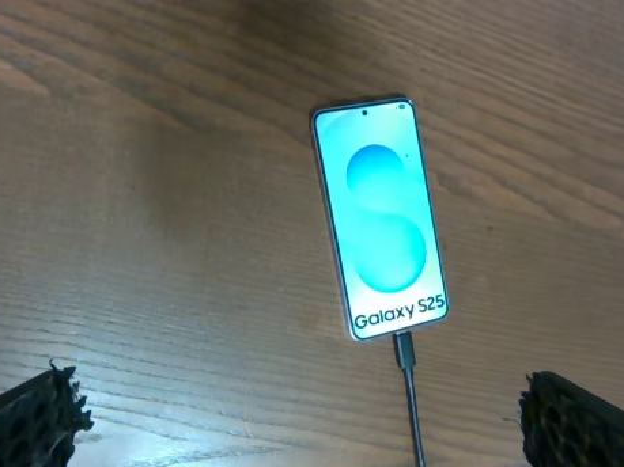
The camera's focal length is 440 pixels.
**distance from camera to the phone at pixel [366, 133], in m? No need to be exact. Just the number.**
0.27

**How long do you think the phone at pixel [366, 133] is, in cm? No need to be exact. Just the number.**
15

